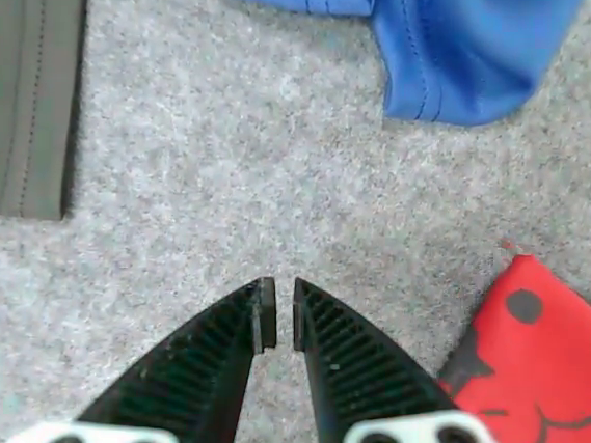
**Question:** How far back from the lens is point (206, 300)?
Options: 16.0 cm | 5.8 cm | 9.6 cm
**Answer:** 16.0 cm

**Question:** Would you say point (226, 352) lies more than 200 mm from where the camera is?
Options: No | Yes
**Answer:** No

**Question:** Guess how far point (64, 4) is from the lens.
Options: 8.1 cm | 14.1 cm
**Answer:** 14.1 cm

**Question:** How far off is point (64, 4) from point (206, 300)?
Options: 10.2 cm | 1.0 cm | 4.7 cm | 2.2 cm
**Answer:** 10.2 cm

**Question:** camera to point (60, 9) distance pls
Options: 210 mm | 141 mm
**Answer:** 141 mm

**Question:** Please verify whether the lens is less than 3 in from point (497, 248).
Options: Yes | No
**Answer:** No

